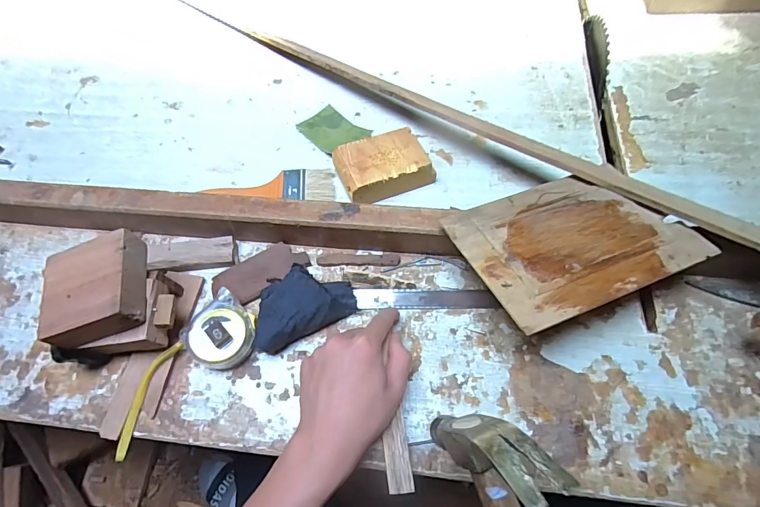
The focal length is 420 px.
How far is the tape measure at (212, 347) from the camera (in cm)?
41.7
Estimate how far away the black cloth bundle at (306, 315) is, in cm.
44.4
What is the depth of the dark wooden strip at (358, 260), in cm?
47.8
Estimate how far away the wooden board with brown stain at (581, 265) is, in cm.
41.2
